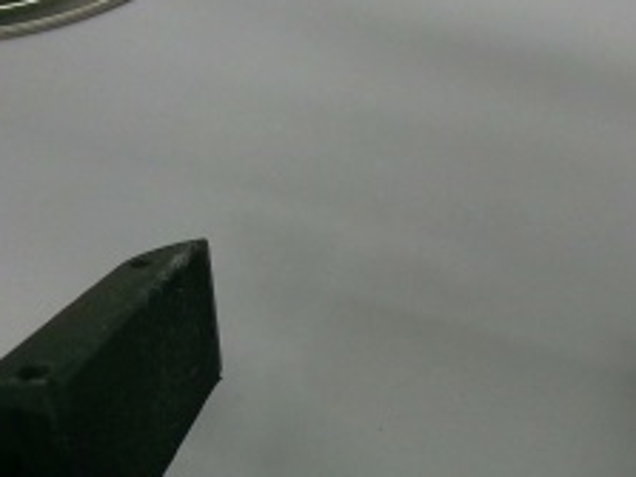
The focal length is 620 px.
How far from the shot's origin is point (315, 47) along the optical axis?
0.149 meters

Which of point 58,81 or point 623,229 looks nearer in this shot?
point 623,229

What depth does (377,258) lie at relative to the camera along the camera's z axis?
12.2 cm

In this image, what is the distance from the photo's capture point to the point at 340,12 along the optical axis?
15.3 centimetres

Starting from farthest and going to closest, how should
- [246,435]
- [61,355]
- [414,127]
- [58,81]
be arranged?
[58,81] → [414,127] → [246,435] → [61,355]

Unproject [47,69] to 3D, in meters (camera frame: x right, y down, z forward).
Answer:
(-0.062, -0.040, 0.158)

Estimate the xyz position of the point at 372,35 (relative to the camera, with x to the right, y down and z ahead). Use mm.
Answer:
(13, -49, 148)

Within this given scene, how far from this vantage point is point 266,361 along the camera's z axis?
11.7 centimetres

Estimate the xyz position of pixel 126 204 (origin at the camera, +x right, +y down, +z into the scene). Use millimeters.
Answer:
(-39, -7, 137)

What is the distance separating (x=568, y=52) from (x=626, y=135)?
26 millimetres

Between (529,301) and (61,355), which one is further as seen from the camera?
(529,301)

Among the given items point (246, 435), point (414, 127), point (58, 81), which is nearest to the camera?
point (246, 435)

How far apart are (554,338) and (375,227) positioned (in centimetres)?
4.1

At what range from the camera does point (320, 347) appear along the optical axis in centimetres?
11.7

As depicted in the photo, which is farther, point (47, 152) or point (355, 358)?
point (47, 152)

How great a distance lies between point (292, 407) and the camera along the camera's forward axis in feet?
0.370

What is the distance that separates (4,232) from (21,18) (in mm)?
59

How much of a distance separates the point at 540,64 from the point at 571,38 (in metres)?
0.011

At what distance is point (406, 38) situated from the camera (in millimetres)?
146

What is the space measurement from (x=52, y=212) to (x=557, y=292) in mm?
104

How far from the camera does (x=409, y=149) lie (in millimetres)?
132

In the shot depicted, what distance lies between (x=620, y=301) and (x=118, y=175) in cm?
10.7

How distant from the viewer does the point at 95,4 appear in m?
0.163
